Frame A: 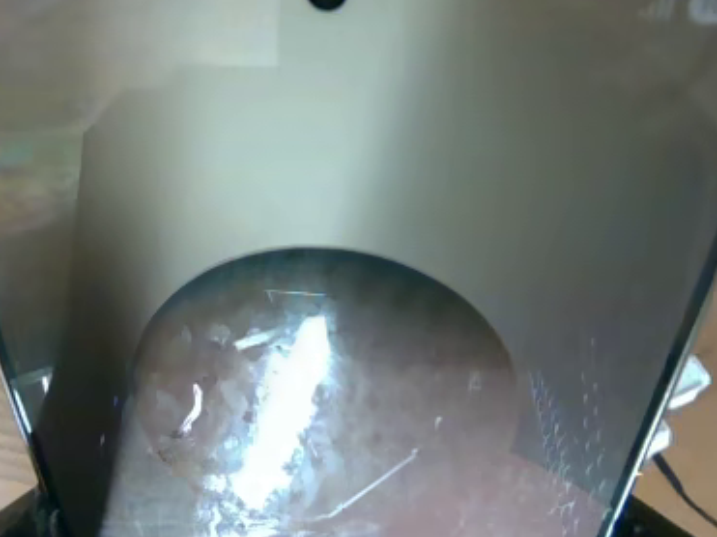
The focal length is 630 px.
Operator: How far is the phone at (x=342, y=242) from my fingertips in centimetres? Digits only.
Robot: 4.6
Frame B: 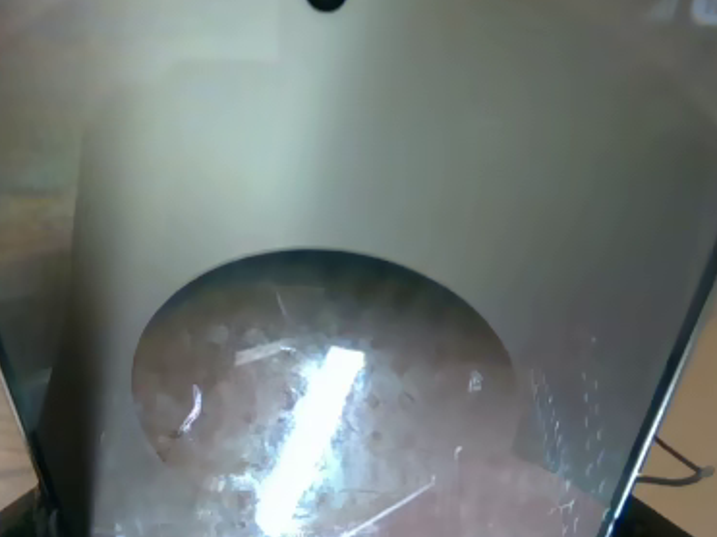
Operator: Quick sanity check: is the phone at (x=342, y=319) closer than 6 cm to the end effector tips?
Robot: Yes
